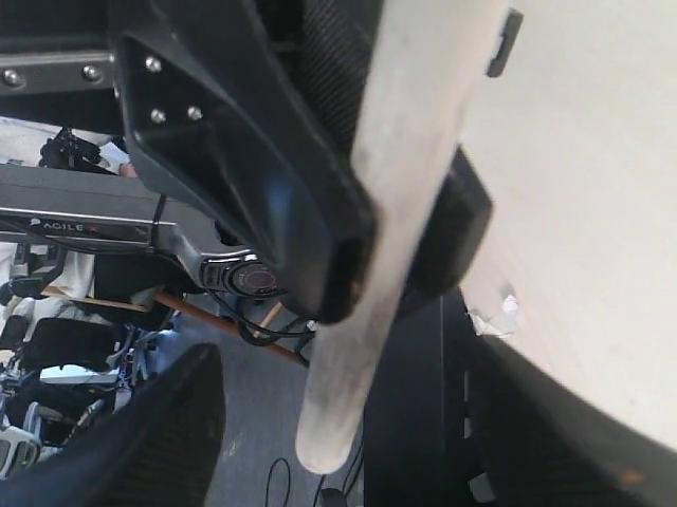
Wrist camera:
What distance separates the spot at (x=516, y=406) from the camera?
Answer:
That's 3.6 inches.
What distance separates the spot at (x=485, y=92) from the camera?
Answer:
That's 18.2 inches.
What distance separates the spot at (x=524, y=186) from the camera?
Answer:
That's 15.3 inches.
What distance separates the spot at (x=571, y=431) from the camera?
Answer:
That's 3.1 inches.
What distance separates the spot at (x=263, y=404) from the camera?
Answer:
That's 84.8 inches.
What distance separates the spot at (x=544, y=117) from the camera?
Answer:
That's 15.5 inches.
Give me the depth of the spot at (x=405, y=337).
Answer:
16.7 inches.
